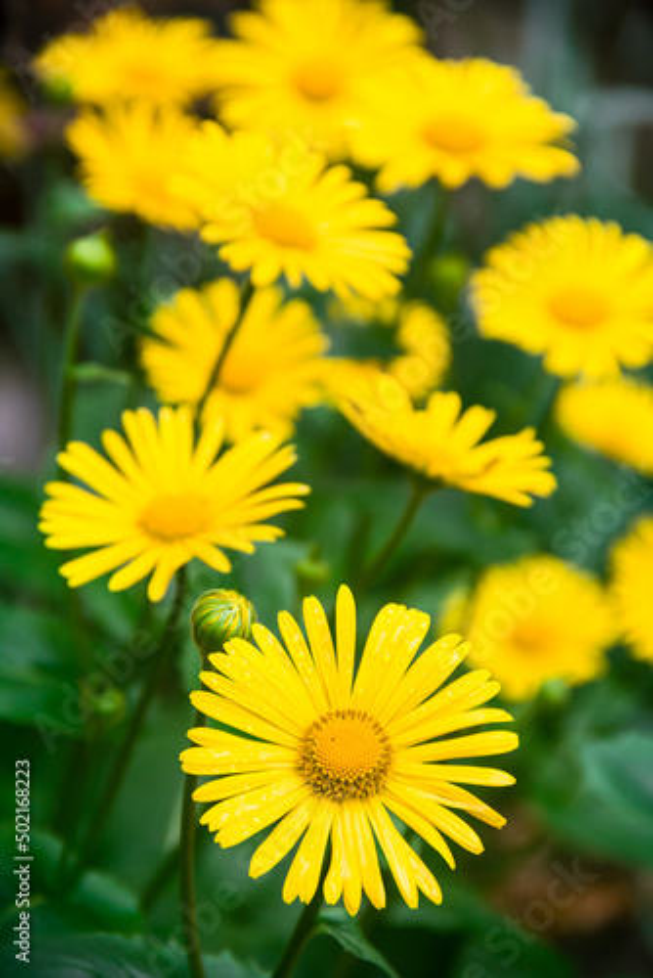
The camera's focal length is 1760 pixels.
Say which is more distant from the camera: the yellow flower in foreground seen at column 347, row 752 or the green stem seen at column 133, row 728. Use a full sentence. Between the yellow flower in foreground seen at column 347, row 752 and the green stem seen at column 133, row 728, the greater distance from the camera belongs to the green stem.
What's the depth to the flower bud seen at column 219, row 619 (inches)? Use a full sentence. The z-distance from the camera to the flower bud seen at column 219, row 619 is 12.0 inches.
Along the viewing direction, how far away is the green leaf seen at column 100, row 374 (inches)? Use a full sentence. Relative to the camera, the green leaf seen at column 100, row 374 sits at a depth of 15.1 inches.
